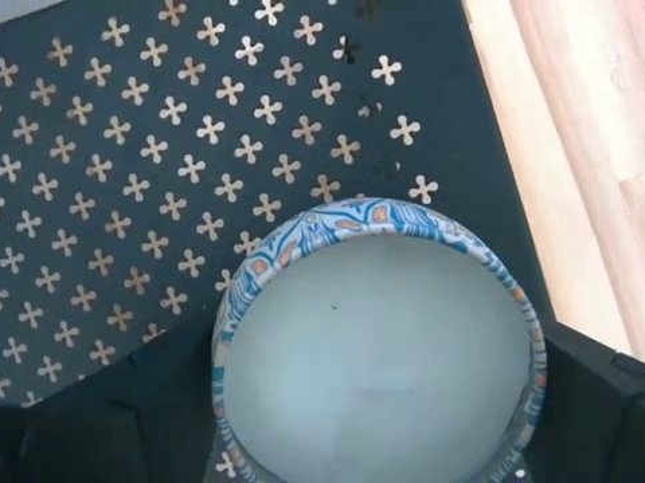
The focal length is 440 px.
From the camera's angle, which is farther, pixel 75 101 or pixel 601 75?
pixel 601 75

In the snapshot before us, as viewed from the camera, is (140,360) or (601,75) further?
(601,75)

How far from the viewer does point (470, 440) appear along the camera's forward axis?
8.1 cm

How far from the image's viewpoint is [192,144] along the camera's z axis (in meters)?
0.113

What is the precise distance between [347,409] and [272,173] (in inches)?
2.40

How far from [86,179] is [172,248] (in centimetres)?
3.0

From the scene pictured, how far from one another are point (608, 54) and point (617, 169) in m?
0.064

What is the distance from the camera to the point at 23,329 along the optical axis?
118mm

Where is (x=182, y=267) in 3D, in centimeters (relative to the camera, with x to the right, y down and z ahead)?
(-3.7, 0.7, 11.5)

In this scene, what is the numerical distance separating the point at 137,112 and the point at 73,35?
2.6 cm

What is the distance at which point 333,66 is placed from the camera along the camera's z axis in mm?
110

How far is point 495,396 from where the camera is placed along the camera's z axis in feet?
0.263

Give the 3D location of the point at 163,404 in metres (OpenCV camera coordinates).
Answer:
(-0.025, 0.025, 0.066)

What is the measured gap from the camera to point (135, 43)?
0.366 feet

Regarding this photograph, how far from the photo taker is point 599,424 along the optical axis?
0.066 meters

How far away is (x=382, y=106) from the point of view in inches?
4.34

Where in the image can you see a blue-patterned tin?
(376, 342)
